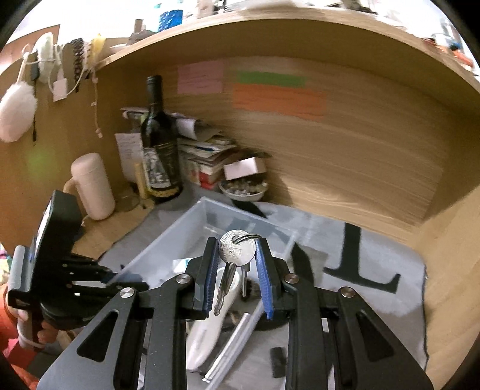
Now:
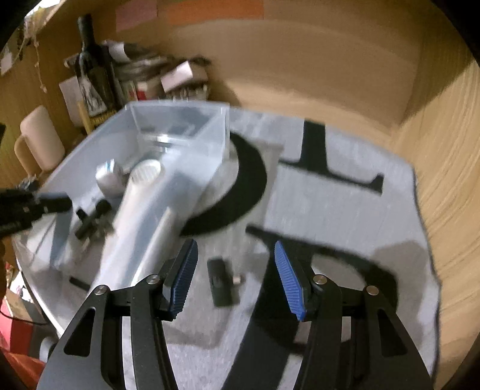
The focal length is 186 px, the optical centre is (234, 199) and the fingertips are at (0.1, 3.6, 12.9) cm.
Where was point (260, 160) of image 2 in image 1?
[310, 267]
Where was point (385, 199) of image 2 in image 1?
[398, 296]
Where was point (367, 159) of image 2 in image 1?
[390, 261]
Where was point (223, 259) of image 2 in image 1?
[281, 347]
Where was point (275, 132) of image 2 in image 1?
[322, 239]
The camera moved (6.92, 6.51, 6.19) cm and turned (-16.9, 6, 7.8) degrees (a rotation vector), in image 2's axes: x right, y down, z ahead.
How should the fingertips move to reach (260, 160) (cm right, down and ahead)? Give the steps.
Match in image 1: (310, 267)
Lens distortion: too large to triangulate
Depth ~ 24.7 cm
Right of the camera ~ 3.6 cm
Down from the camera ~ -5.3 cm
Offset = (right, down, depth) - fingertips = (3.6, -5.3, 24.7) - (0.1, 3.6, 12.9) = (3.5, -8.9, 11.8) cm
Between the fingers? no
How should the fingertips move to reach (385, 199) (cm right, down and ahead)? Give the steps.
Match in image 1: (398, 296)
Lens distortion: too large to triangulate
Depth ~ 20.0 cm
Right of the camera ~ 21.5 cm
Down from the camera ~ 0.0 cm
Offset = (right, down, depth) - fingertips = (21.5, 0.0, 20.0) - (0.1, 3.6, 12.9) = (21.4, -3.6, 7.1) cm
Between the fingers? no
